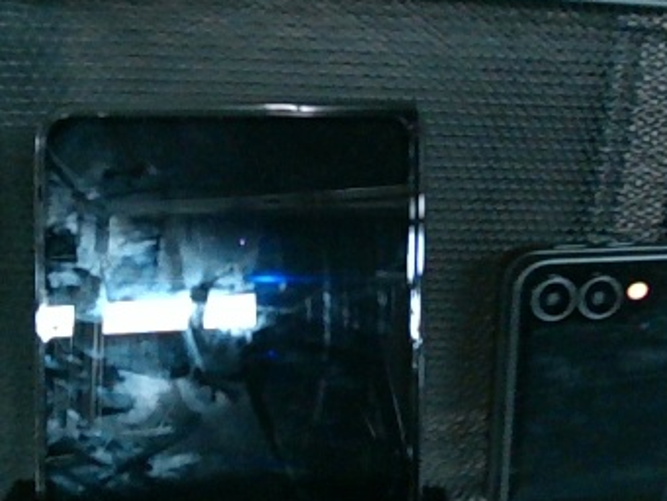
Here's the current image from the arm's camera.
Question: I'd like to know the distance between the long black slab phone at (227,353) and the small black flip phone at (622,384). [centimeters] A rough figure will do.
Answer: 13 centimeters.

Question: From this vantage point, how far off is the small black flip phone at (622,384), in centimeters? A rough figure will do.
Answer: 22 centimeters.

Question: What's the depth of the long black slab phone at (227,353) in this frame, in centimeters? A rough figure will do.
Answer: 14 centimeters.

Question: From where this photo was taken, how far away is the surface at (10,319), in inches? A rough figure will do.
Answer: 8 inches.

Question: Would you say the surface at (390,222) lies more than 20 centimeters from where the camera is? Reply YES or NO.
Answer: NO.

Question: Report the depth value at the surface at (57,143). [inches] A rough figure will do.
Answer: 5 inches.

